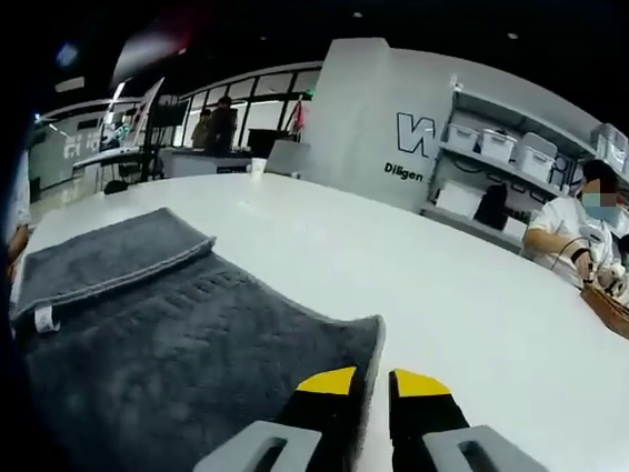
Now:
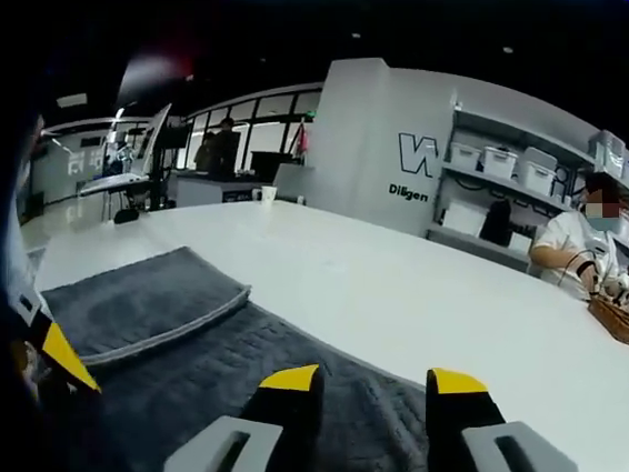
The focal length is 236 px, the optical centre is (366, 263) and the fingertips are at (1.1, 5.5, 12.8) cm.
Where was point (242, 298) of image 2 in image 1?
[205, 247]
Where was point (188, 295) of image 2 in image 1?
[157, 247]
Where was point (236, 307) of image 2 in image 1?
[197, 255]
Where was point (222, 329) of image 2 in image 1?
[180, 275]
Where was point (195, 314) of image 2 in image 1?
[157, 260]
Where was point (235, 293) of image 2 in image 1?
[198, 243]
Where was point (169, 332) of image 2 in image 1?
[129, 275]
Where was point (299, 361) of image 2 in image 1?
[247, 307]
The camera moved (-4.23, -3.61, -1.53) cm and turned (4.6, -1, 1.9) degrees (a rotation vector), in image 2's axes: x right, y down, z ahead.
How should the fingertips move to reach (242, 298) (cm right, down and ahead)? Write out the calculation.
Match in image 1: (205, 247)
Lens distortion: too large to triangulate
Depth by eye: about 25.5 cm
Right of the camera: about -15.0 cm
Down from the camera: about 4.2 cm
From the fingertips = (right, down, depth) - fingertips = (-15.0, 4.2, 25.5) - (1.1, 5.5, 12.8) = (-16.1, -1.3, 12.7) cm
Between the fingers? no
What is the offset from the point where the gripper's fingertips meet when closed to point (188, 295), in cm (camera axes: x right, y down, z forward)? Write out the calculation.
Match in image 1: (157, 247)
Lens distortion: too large to triangulate
Depth by eye: about 23.9 cm
Right of the camera: about -23.1 cm
Down from the camera: about 4.2 cm
From the fingertips = (right, down, depth) - fingertips = (-23.1, 4.2, 23.9) - (1.1, 5.5, 12.8) = (-24.2, -1.3, 11.1) cm
Between the fingers? no
